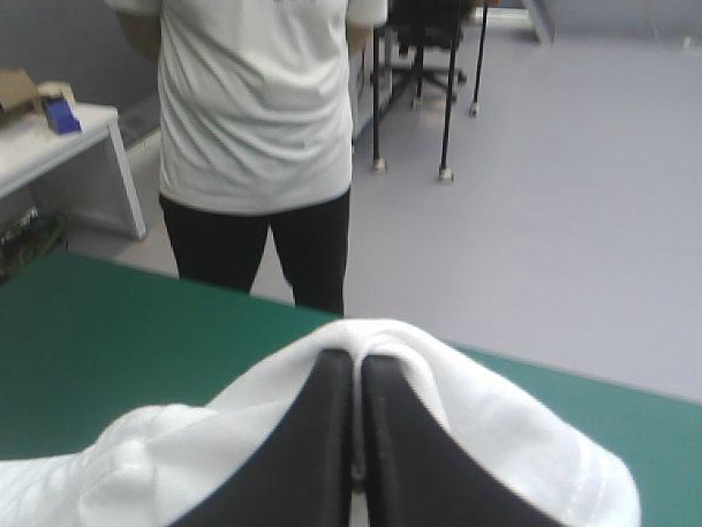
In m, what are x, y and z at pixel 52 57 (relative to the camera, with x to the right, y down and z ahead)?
(-1.314, -0.909, 2.480)

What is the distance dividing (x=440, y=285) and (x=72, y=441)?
5.097 ft

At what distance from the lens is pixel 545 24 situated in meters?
4.33

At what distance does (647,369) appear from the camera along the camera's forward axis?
1786 millimetres

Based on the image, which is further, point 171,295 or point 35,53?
point 35,53

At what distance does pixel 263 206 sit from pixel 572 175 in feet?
7.13

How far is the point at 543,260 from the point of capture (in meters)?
2.24

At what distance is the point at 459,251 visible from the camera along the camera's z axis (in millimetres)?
2283

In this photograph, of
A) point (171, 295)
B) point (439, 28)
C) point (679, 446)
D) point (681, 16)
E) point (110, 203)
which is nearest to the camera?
point (679, 446)

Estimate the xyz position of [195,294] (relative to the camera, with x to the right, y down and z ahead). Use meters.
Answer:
(-0.258, 0.051, 0.946)

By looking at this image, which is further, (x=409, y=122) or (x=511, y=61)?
(x=511, y=61)

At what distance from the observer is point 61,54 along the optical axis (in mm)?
2526

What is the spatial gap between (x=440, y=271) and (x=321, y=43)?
1.41m

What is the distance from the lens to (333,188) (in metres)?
1.06

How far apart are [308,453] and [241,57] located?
833 mm

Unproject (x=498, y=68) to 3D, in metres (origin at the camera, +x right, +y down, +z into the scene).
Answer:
(1.061, -1.403, 4.074)

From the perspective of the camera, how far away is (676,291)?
207.9 centimetres

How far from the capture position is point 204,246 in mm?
1069

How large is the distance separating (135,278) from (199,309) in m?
0.15

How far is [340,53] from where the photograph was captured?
926 mm

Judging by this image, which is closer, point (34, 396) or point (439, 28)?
point (34, 396)

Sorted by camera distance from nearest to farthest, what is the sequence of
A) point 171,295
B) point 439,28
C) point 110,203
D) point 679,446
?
1. point 679,446
2. point 171,295
3. point 110,203
4. point 439,28

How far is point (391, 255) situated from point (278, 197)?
1.29m
